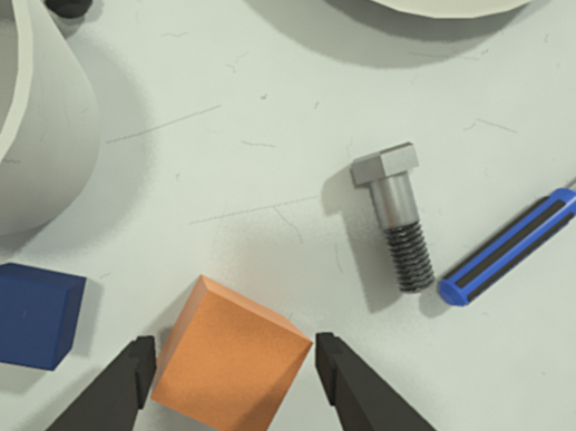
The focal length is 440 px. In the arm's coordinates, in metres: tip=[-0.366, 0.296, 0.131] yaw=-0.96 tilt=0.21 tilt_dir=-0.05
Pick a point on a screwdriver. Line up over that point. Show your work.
Screwdriver: pixel (513, 245)
Going straight down, the gripper lands at: (224, 327)
Error right in the image ≈ 0.127 m
Error up in the image ≈ 0.033 m
Image right, in the arm's axes = (cos(yaw), sin(yaw)) = (cos(-0.96), sin(-0.96)) = (0.574, -0.819)
Image up, in the arm's axes = (-sin(yaw), cos(yaw)) = (0.819, 0.574)
Move = error right * image right + error up * image up = 0.127 * (0.574, -0.819) + 0.033 * (0.819, 0.574) = (0.100, -0.085) m
New position = tip + move = (-0.366, 0.296) + (0.100, -0.085) = (-0.266, 0.211) m
Length of the move = sqrt(0.100^2 + (-0.085)^2) = 0.131 m
Already lined up (within 0.02 m)? 0.131 >= 0.02, so no
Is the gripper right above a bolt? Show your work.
Bolt: pixel (398, 214)
Going straight down, the gripper lands at: (224, 327)
Error right in the image ≈ 0.070 m
Error up in the image ≈ 0.048 m
Image right, in the arm's axes = (cos(yaw), sin(yaw)) = (cos(-0.96), sin(-0.96)) = (0.574, -0.819)
Image up, in the arm's axes = (-sin(yaw), cos(yaw)) = (0.819, 0.574)
Move = error right * image right + error up * image up = 0.070 * (0.574, -0.819) + 0.048 * (0.819, 0.574) = (0.079, -0.030) m
New position = tip + move = (-0.366, 0.296) + (0.079, -0.030) = (-0.287, 0.266) m
Length of the move = sqrt(0.079^2 + (-0.030)^2) = 0.085 m
Lined up (within 0.02 m)? 0.085 >= 0.02, so no
